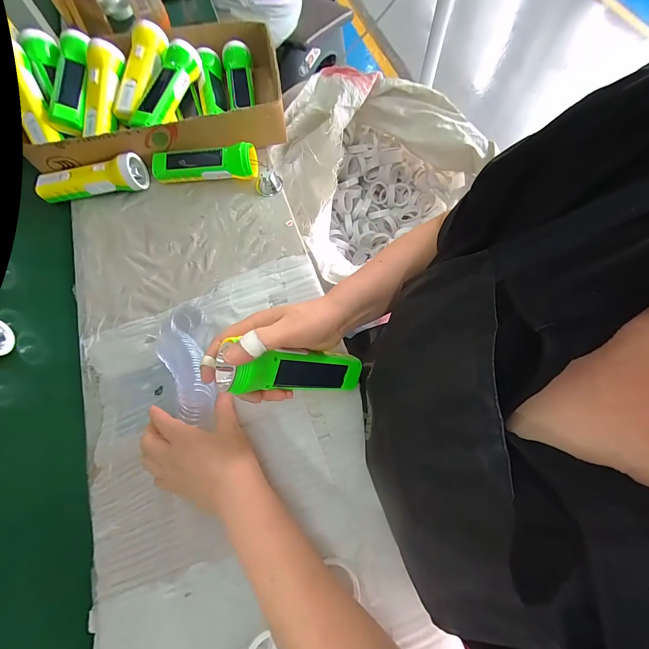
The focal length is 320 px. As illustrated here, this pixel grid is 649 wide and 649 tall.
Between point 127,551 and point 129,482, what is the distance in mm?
66

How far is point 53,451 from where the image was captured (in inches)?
16.97

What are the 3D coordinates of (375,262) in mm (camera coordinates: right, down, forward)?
(59, -70, 361)

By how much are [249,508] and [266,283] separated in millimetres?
275

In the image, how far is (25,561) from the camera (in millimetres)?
392

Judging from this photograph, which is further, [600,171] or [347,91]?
[347,91]

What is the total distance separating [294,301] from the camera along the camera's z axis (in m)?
0.436

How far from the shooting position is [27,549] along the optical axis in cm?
39.6

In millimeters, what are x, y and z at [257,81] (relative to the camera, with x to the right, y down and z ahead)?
(-109, -395, 513)

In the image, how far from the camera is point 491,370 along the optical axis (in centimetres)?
18.7

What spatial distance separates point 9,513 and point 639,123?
27.90 inches

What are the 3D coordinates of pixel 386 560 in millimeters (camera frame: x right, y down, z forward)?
(64, 244, 325)

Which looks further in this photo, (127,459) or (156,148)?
(156,148)

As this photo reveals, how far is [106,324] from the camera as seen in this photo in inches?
16.19

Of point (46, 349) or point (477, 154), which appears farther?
point (477, 154)

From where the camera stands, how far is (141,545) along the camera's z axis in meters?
0.330

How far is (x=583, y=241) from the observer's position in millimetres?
174

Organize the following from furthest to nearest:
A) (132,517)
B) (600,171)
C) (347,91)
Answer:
(347,91) → (132,517) → (600,171)

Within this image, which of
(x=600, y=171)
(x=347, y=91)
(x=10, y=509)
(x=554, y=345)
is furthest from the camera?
(x=347, y=91)

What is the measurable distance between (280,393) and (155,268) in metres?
0.276

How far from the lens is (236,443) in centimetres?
32.3

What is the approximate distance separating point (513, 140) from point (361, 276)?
2.108 meters

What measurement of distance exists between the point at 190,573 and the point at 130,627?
0.223 feet
